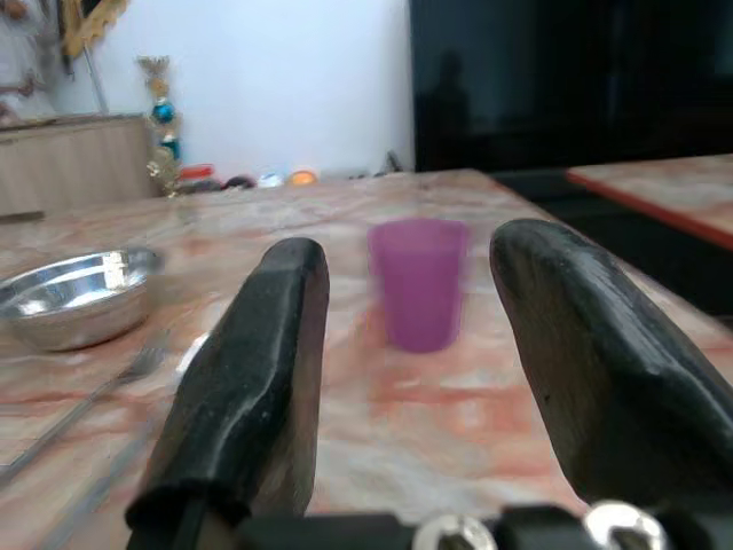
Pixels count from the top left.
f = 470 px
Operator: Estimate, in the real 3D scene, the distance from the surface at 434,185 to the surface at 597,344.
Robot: Around 75.0 centimetres.
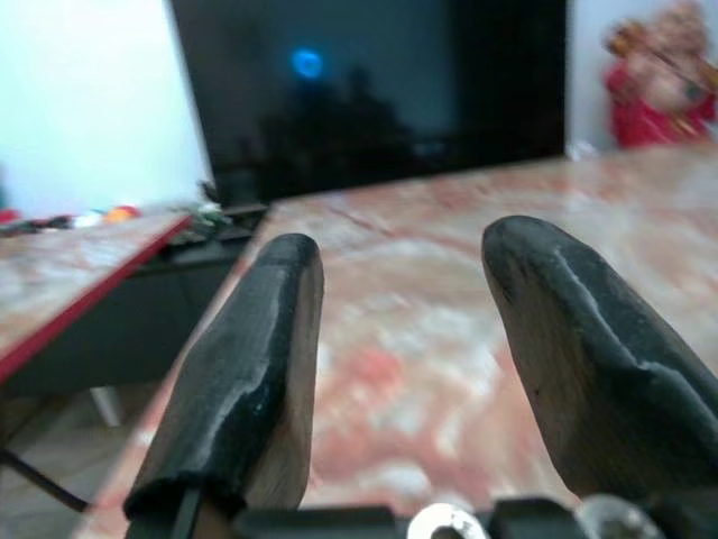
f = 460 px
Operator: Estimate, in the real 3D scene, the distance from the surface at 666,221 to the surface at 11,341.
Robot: Around 73.9 centimetres.
